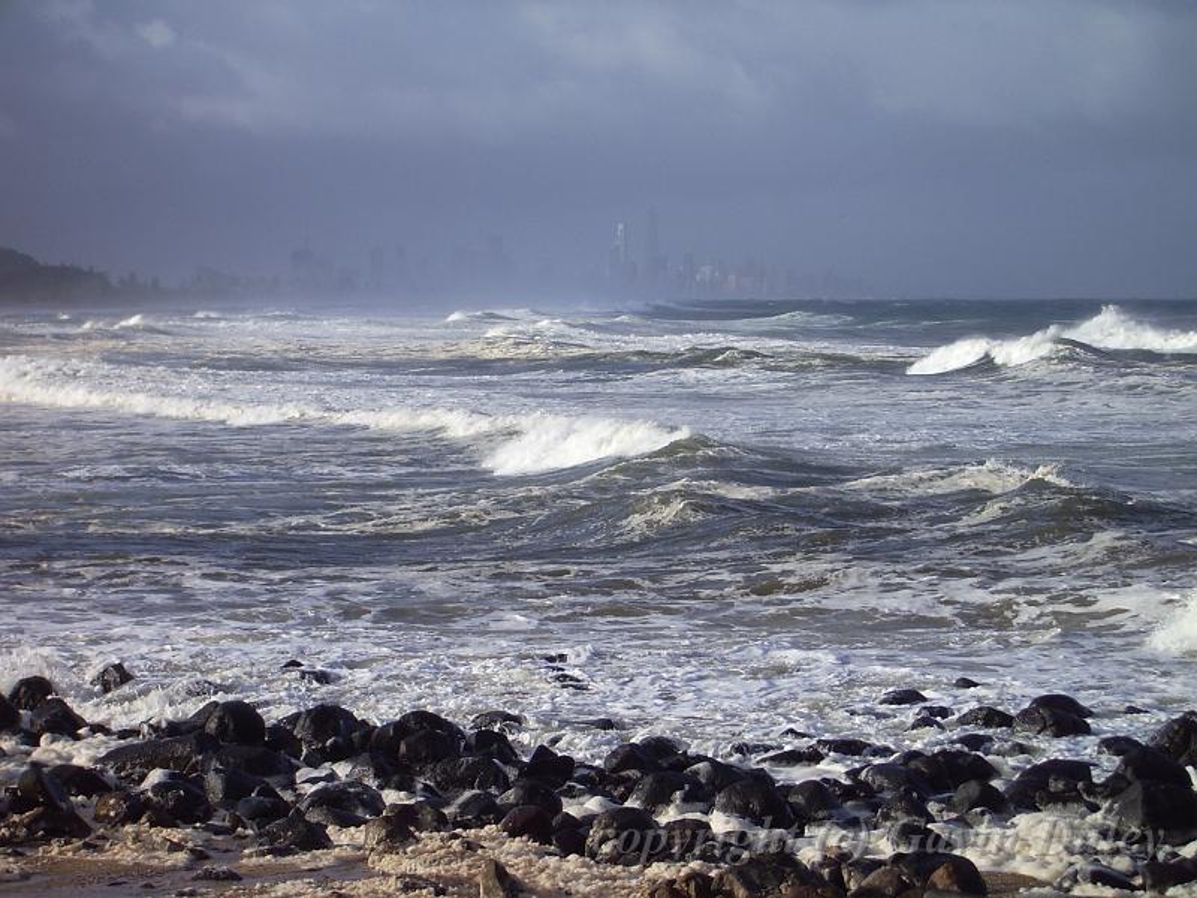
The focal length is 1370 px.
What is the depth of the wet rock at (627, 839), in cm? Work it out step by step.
Opposite edges: (587, 836), (661, 836)
Real size: about 24.7 cm
Size in pixels = 661 - 587 = 74 px
Depth = focal length * real size / size in pixels = 1370 * 24.7 / 74 = 457.3 cm
